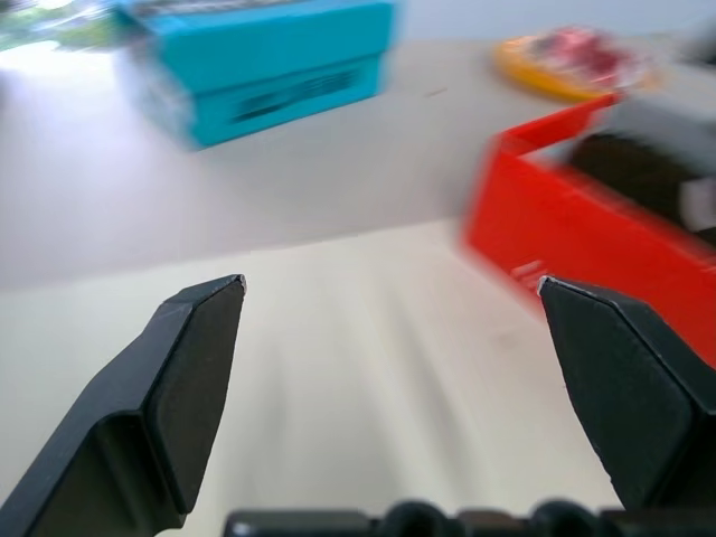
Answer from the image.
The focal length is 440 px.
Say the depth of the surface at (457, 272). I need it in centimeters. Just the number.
27.8

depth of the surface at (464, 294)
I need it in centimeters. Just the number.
26.5

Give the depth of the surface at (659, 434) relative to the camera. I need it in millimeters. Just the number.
65

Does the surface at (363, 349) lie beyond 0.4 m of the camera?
no

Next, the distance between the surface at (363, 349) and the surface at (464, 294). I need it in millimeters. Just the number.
76

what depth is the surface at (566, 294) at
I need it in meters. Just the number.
0.093

